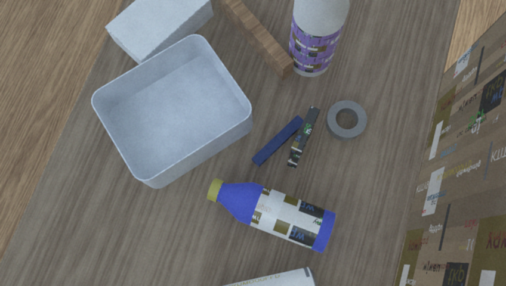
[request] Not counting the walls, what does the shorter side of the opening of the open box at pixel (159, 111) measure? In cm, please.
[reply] 14.4
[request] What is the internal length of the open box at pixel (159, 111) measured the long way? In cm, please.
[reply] 17.5
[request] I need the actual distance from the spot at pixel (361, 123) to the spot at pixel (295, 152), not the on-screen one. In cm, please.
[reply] 13.5
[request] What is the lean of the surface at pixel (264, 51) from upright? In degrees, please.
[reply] 1
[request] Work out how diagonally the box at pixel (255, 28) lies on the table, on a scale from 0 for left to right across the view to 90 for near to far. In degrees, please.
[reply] 53
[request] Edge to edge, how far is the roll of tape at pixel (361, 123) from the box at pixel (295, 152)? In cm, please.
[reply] 2.4
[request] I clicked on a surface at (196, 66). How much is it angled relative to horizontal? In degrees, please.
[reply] 0
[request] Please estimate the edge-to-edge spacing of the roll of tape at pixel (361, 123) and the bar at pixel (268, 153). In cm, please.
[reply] 3.1
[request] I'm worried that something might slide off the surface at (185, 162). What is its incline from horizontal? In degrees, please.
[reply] 90
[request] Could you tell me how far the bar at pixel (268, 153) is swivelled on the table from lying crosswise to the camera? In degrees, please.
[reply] 44
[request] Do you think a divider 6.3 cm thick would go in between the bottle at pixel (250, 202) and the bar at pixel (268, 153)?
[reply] no
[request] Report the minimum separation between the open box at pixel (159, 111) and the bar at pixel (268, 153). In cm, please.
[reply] 3.3
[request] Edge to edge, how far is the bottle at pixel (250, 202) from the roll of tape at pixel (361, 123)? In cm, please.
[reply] 10.6
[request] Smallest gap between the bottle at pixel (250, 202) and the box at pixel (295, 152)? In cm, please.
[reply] 4.3
